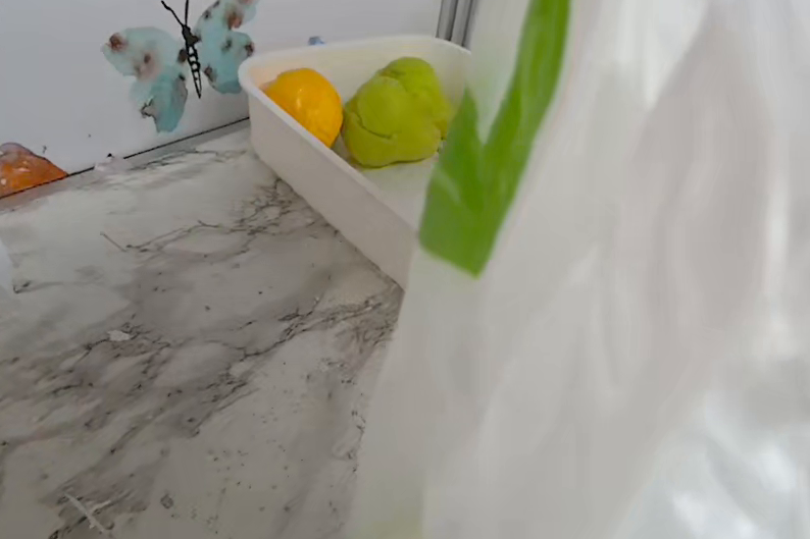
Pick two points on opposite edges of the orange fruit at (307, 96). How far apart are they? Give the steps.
Actual span ≈ 6.3 cm
Endpoints: (280, 73), (342, 127)
Span in pixels = √((342 − 280)² + (127 − 73)²) = 82 px
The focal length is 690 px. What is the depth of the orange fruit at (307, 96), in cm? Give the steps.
Depth = focal length × actual span ÷ span in pixels = 690 × 6.3 ÷ 82 = 53.0 cm
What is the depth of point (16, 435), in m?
0.34
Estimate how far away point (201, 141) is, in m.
0.61
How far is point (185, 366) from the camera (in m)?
0.40
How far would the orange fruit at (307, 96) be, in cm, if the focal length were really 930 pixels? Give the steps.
Depth = focal length × actual span ÷ span in pixels = 930 × 6.3 ÷ 82 = 71.5 cm
